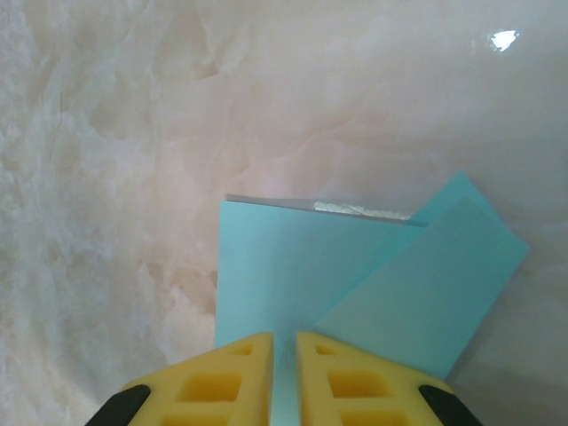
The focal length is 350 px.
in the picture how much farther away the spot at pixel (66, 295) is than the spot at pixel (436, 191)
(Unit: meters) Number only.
0.107
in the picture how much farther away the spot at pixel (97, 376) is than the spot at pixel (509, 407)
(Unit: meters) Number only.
0.097
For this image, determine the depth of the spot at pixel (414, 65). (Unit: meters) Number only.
0.077
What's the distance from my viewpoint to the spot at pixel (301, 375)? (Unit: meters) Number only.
0.076
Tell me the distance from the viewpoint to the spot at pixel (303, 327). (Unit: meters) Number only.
0.094
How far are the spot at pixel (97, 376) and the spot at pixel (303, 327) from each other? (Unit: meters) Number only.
0.126
